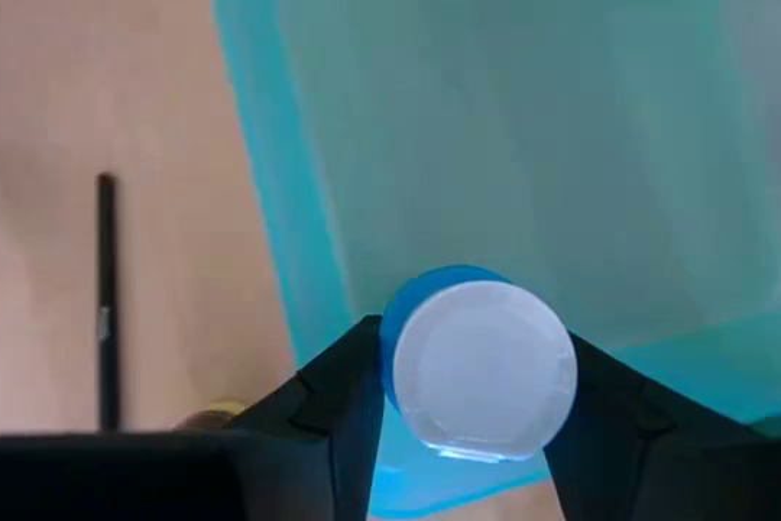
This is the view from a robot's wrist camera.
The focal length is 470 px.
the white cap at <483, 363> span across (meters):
0.026
